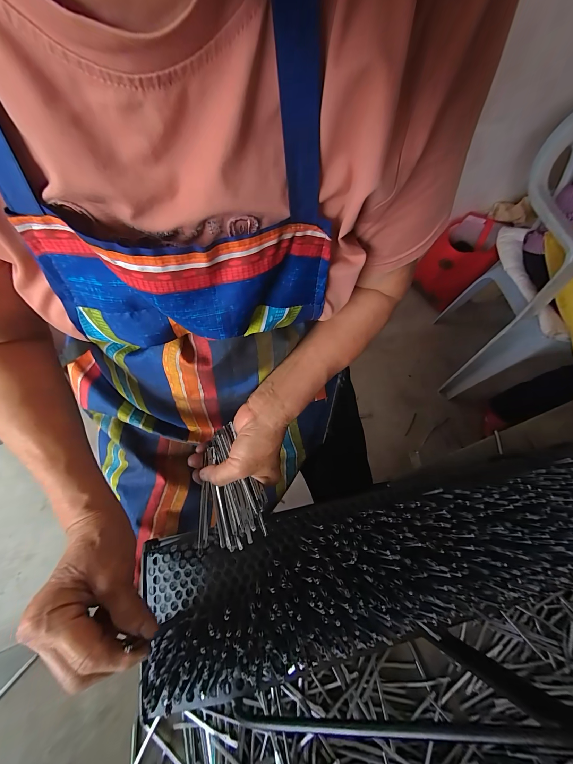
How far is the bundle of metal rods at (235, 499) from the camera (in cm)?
31.0
